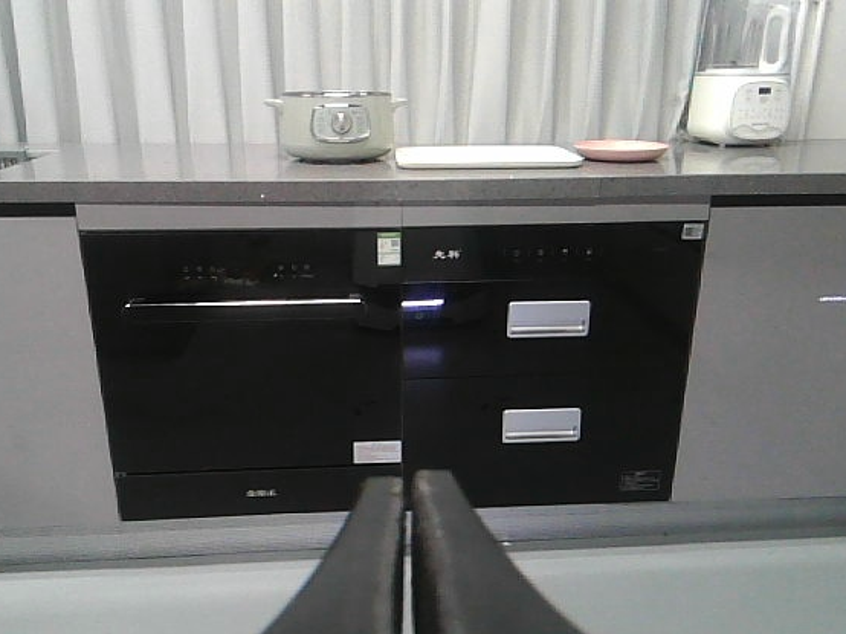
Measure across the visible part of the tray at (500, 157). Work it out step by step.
Physical size ≈ 38.4 cm
Endpoints: (394, 157), (581, 157)
Apparent size = 581 - 394 = 187 px
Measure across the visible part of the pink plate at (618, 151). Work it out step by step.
Physical size ≈ 18.4 cm
Endpoints: (576, 151), (666, 151)
Apparent size = 666 - 576 = 90 px
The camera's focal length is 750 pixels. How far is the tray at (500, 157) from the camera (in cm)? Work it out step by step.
Depth = focal length × physical size / apparent size = 750 × 38.4 / 187 = 154.0 cm
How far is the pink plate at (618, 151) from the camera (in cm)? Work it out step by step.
Depth = focal length × physical size / apparent size = 750 × 18.4 / 90 = 153.3 cm
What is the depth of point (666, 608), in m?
1.514
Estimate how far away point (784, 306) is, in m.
1.532
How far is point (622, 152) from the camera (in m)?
1.566
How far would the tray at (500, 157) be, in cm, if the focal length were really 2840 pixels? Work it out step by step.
Depth = focal length × physical size / apparent size = 2840 × 38.4 / 187 = 583.2 cm
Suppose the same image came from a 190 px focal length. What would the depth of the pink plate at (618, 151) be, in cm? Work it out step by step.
Depth = focal length × physical size / apparent size = 190 × 18.4 / 90 = 38.8 cm
